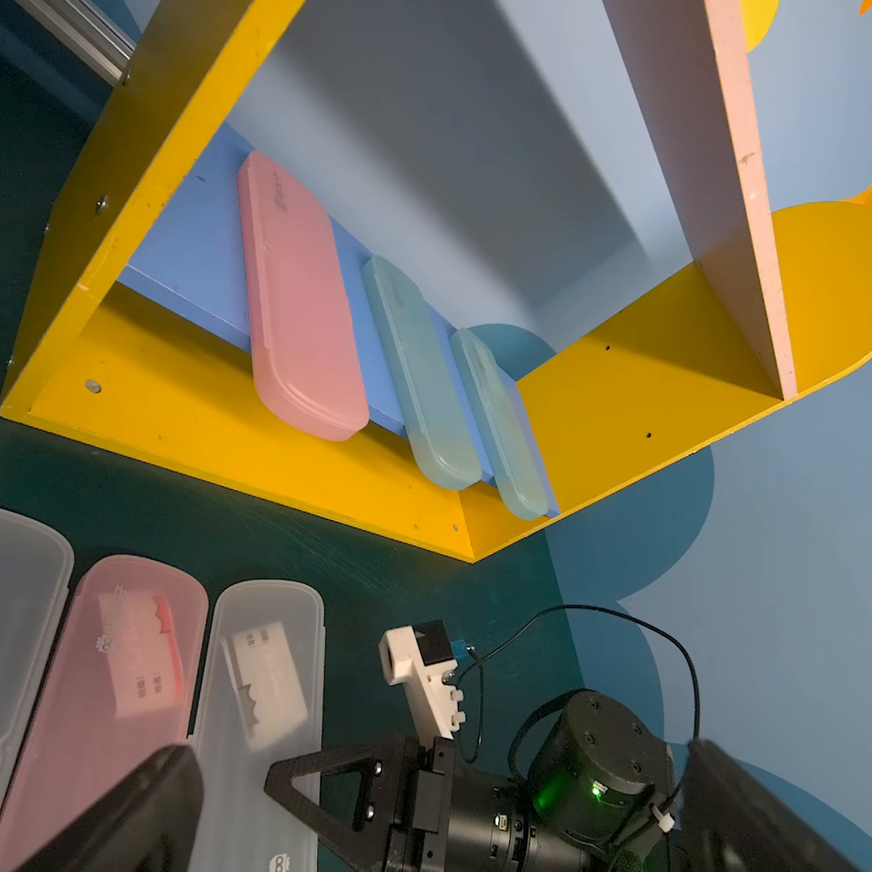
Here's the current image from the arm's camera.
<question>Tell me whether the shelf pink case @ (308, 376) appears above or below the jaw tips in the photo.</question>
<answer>above</answer>
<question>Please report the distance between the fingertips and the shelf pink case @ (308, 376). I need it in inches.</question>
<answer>approx. 8.7 in</answer>
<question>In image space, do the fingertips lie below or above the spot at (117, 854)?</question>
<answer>above</answer>
